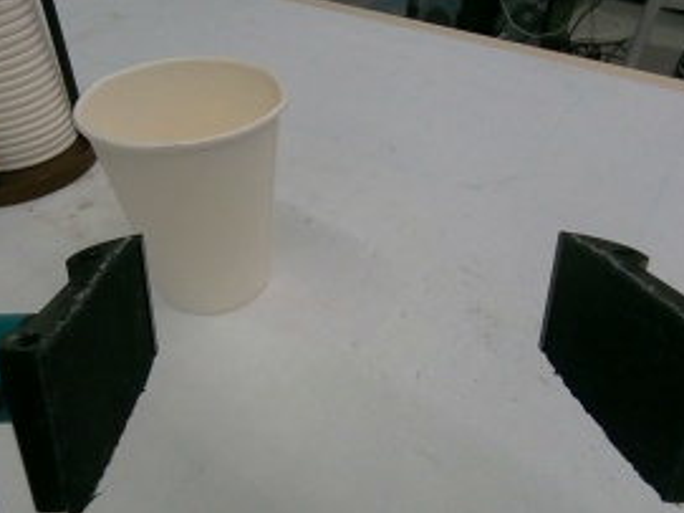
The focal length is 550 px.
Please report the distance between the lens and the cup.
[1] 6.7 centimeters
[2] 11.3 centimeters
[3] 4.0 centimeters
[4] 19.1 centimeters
[4] 19.1 centimeters
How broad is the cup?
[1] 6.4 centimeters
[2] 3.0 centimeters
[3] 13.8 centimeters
[1] 6.4 centimeters
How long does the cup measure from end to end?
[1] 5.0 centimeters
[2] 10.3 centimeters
[2] 10.3 centimeters
